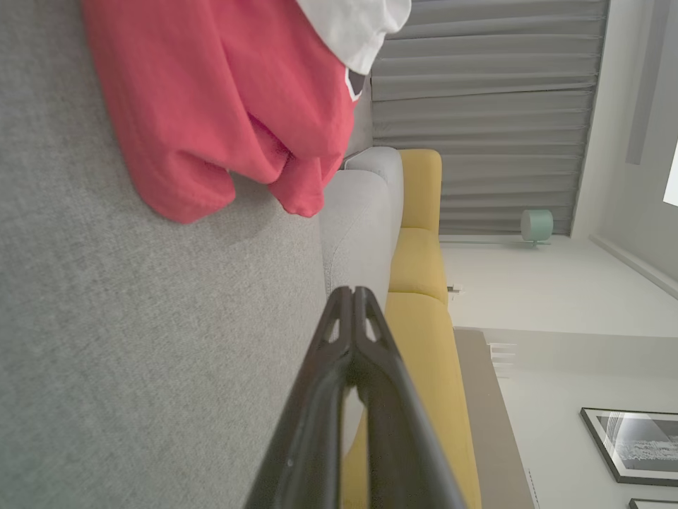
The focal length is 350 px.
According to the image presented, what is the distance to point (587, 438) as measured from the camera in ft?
5.027

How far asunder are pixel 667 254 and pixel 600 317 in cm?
104.8

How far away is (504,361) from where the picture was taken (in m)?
1.970

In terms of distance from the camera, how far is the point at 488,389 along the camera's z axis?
1530 mm

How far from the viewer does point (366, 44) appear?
0.474 ft

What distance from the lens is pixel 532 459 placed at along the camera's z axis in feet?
4.789

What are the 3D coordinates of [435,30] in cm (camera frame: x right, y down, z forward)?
(88.6, -205.8, 319.8)

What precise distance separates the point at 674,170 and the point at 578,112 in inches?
41.32

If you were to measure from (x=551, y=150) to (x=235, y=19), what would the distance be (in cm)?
396.4

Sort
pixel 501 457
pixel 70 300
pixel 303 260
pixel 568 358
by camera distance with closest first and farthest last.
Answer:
pixel 70 300, pixel 303 260, pixel 501 457, pixel 568 358

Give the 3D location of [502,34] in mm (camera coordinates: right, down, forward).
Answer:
(1475, -1984, 3103)

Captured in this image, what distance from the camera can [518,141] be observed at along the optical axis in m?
3.364

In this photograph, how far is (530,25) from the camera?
9.961 ft

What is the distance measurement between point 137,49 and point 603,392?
2.434 metres

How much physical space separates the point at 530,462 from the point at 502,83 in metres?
3.163

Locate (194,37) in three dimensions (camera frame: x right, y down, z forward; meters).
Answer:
(-0.044, -0.066, 0.108)

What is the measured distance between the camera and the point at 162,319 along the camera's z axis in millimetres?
147

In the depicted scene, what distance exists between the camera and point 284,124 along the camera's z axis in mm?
147

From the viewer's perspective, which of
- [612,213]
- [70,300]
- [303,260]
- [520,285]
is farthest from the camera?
[612,213]

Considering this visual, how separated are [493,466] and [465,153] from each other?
3026mm

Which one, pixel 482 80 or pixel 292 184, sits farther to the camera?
pixel 482 80

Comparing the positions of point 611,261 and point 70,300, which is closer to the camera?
point 70,300

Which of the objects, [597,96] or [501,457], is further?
[597,96]
